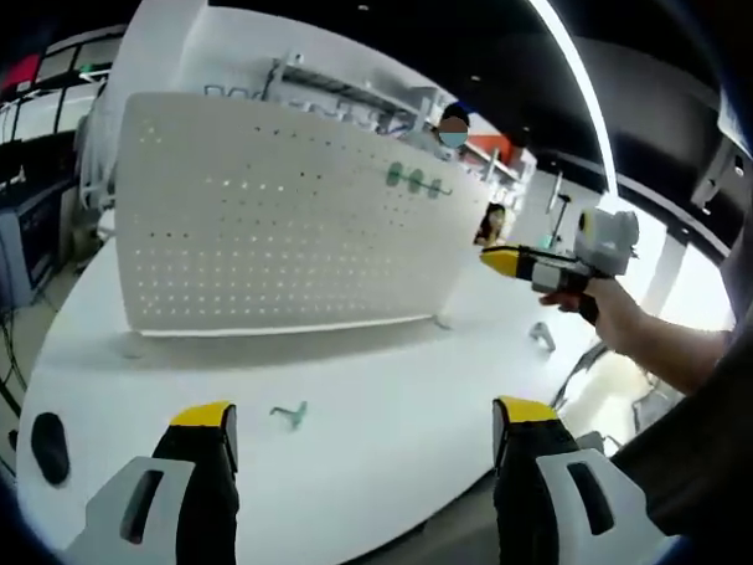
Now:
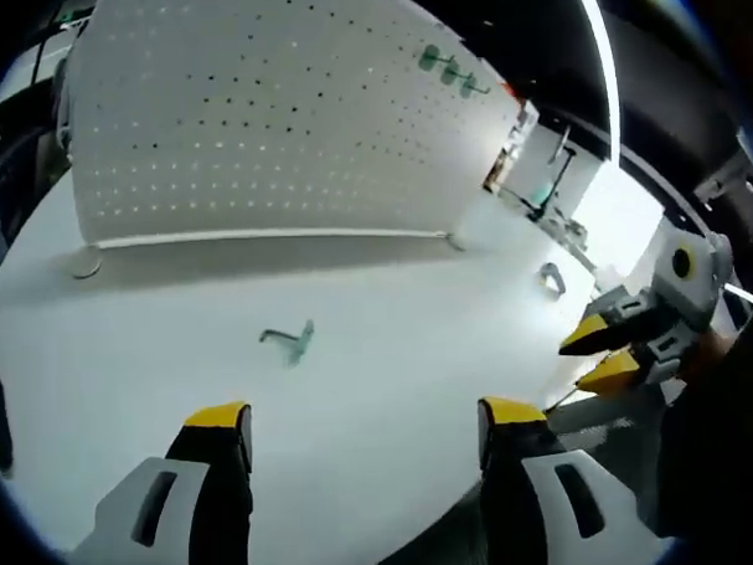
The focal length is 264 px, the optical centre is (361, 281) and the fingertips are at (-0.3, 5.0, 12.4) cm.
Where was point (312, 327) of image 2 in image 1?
[307, 406]
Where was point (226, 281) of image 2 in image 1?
[245, 370]
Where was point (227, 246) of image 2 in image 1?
[246, 342]
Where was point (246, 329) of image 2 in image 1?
[258, 407]
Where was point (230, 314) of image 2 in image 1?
[248, 396]
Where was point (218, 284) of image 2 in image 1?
[240, 372]
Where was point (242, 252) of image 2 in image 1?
[257, 347]
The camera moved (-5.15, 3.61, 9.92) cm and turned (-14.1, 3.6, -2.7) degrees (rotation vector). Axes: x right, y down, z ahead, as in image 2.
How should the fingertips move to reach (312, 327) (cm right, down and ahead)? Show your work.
In image 1: (307, 406)
Lens distortion: too large to triangulate
Estimated depth ≈ 25.9 cm
Right of the camera ≈ -4.9 cm
Down from the camera ≈ 4.7 cm
From the fingertips = (right, down, depth) - fingertips = (-4.9, 4.7, 25.9) - (-0.3, 5.0, 12.4) = (-4.6, -0.3, 13.5) cm
If I closed now, would that point be between the fingertips? no
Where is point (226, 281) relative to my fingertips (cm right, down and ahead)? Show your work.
In image 1: (245, 370)
Lens distortion: too large to triangulate
Estimated depth ≈ 26.5 cm
Right of the camera ≈ -14.9 cm
Down from the camera ≈ 0.0 cm
From the fingertips = (right, down, depth) - fingertips = (-14.9, 0.0, 26.5) - (-0.3, 5.0, 12.4) = (-14.6, -5.0, 14.1) cm
If I closed now, would that point be between the fingertips? no
